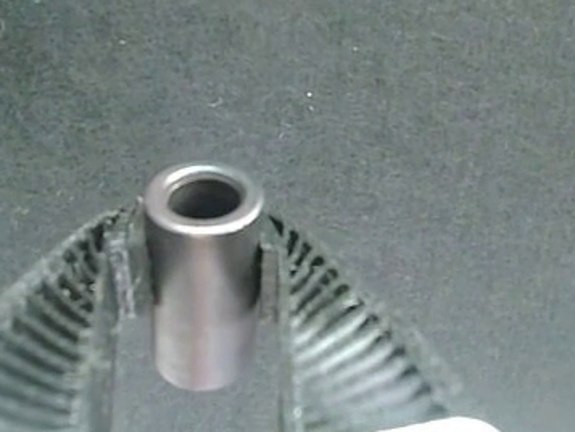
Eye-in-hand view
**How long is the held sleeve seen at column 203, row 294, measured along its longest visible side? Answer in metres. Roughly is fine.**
Roughly 0.04 metres.

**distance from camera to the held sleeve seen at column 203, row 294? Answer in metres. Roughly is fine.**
Roughly 0.12 metres.

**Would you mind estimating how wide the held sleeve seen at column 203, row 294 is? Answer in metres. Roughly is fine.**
Roughly 0.02 metres.

